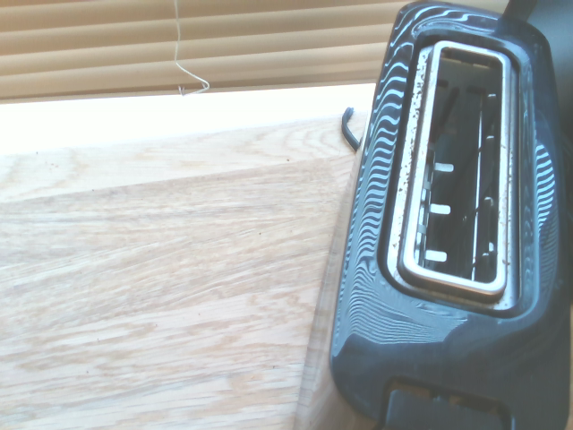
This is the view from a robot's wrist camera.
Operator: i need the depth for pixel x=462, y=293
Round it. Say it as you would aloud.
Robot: Twenty centimetres.
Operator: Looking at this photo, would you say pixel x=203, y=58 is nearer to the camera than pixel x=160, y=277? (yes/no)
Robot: No.
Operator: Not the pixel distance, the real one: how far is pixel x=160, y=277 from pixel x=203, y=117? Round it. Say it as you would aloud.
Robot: Fifteen centimetres.
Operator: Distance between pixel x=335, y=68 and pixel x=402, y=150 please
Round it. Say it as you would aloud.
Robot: Twenty-eight centimetres.
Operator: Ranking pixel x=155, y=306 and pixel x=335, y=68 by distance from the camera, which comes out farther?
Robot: Pixel x=335, y=68.
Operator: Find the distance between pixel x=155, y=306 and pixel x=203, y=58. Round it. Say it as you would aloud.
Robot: Twenty-three centimetres.
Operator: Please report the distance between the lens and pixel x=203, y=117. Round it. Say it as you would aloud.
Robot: Forty-five centimetres.
